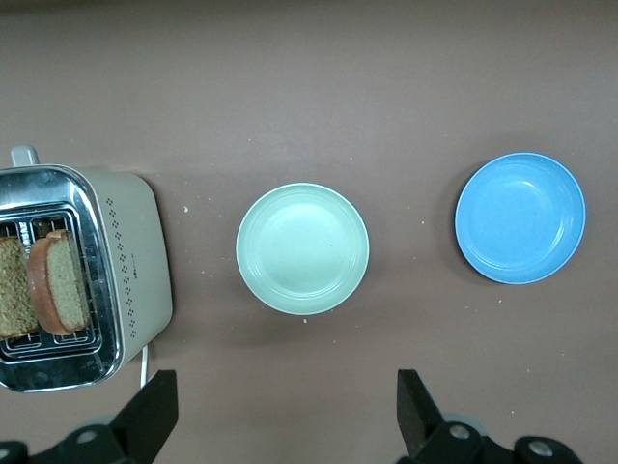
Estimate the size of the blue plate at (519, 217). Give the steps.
Actual size ≈ 19.7 cm
Edge pixels: (454, 218), (585, 218)
Size in the image = 585 - 454 = 131 px
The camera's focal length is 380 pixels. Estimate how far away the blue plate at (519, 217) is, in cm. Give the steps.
Distance from the camera = focal length · actual size / size in the image = 380 · 19.7 / 131 = 57.1 cm
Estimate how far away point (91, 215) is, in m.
0.400
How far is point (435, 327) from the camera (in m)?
0.600
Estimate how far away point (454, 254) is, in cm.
58.7
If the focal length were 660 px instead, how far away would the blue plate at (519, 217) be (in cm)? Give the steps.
Distance from the camera = focal length · actual size / size in the image = 660 · 19.7 / 131 = 99.3 cm
